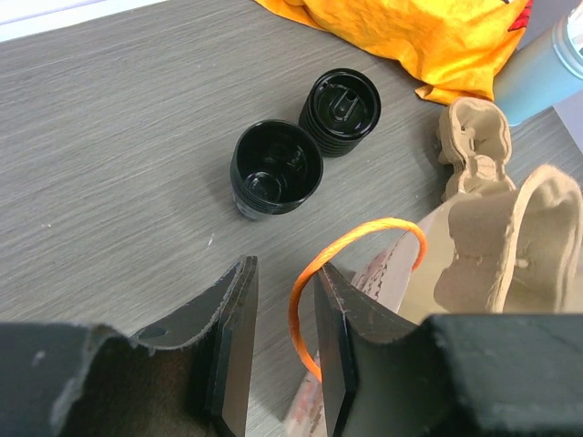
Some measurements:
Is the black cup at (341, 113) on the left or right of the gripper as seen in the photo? My answer: right.
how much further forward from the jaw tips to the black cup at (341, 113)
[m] 0.306 m.
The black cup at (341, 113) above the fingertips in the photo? Yes.
